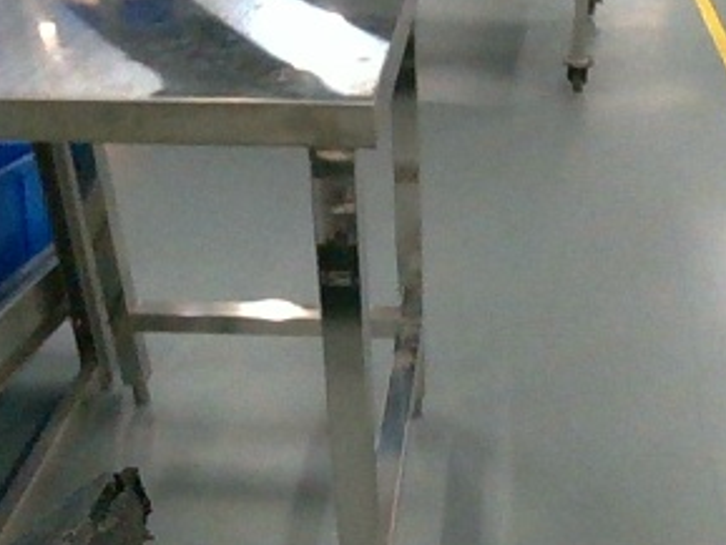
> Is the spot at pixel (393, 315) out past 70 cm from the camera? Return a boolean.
True
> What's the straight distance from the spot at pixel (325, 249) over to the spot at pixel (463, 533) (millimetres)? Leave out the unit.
733
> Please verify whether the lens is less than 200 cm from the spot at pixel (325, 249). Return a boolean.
True
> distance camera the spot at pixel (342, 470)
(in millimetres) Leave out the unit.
977
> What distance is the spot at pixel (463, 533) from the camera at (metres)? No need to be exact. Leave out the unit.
1.44
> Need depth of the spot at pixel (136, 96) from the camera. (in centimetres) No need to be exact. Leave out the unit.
80
